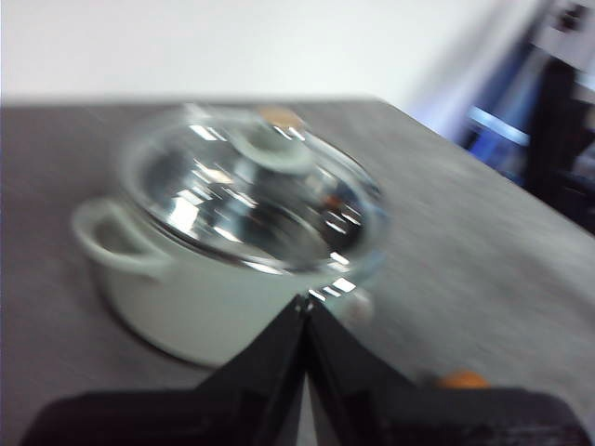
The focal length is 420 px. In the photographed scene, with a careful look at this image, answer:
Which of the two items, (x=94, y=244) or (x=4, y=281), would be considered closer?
(x=94, y=244)

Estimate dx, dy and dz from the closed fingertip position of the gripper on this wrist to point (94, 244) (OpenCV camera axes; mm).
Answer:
(-135, -16, 148)

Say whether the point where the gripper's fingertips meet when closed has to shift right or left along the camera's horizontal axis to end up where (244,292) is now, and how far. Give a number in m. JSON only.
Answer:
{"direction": "left", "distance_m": 0.042}

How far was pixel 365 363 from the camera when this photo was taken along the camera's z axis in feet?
0.29

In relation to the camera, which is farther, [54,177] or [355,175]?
[54,177]

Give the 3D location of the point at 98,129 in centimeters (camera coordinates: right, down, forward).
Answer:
(-29.2, -13.3, 60.1)

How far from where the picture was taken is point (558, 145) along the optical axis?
1.54m

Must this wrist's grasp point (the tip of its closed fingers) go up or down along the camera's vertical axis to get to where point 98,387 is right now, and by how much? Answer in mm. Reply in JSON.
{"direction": "down", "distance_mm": 95}

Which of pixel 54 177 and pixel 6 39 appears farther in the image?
pixel 6 39

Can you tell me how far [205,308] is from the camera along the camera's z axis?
0.30 m

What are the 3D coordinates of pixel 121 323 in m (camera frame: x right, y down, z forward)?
(-0.160, 0.088, 0.370)

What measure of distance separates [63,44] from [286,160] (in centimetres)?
47.3

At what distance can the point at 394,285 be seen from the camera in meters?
0.53

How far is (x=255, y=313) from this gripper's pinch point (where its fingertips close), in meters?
0.19

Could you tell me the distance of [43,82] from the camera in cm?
61.6

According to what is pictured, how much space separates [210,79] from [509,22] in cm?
103.2

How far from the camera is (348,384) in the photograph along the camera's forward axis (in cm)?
7.9

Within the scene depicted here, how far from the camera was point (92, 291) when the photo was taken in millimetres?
387

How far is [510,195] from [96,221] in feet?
2.68

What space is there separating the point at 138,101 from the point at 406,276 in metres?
0.51

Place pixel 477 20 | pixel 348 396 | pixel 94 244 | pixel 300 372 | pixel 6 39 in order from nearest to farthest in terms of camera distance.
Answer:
1. pixel 348 396
2. pixel 300 372
3. pixel 94 244
4. pixel 6 39
5. pixel 477 20

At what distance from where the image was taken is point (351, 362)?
3.45 inches

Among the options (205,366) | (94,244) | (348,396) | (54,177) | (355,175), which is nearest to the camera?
(348,396)

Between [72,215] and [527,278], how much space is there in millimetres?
621

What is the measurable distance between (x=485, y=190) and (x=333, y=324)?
838 millimetres

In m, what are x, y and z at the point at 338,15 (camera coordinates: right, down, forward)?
(0.071, -0.431, 0.876)

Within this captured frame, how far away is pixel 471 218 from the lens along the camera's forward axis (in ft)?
2.43
